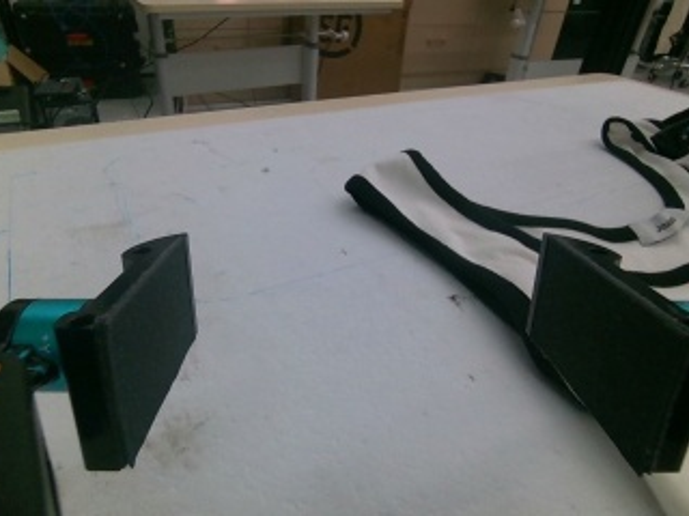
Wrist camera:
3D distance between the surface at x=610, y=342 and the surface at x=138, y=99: 2.209 m
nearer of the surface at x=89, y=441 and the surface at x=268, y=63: the surface at x=89, y=441
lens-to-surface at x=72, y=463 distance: 0.131 m
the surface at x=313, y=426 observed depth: 0.149 m
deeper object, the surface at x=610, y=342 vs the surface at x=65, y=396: the surface at x=65, y=396
